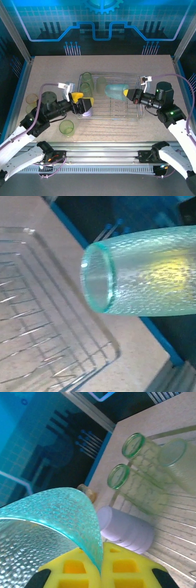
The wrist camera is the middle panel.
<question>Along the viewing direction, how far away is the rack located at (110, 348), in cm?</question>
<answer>The rack located at (110, 348) sits about 60.5 cm away.</answer>
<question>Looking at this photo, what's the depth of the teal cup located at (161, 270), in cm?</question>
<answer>Roughly 17.6 cm.</answer>
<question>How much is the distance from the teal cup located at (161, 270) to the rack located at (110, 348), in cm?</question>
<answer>45.2 cm or so.</answer>
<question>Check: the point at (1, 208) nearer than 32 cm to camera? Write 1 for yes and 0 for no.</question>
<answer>0</answer>
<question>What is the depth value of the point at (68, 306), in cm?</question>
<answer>Somewhere near 60.7 cm.</answer>
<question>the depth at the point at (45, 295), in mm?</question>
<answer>Roughly 578 mm.</answer>
